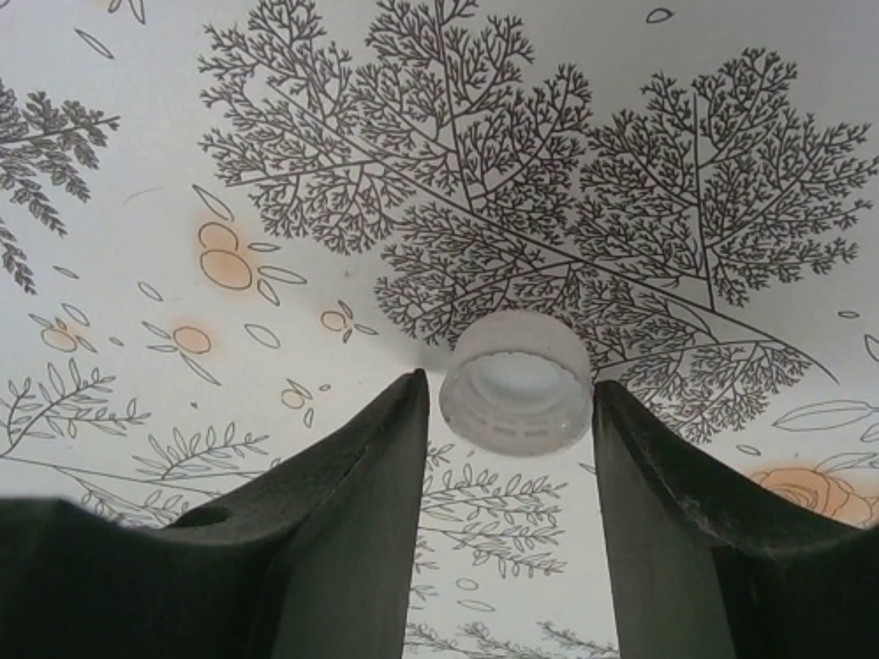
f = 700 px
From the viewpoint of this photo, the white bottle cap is 6 inches away.
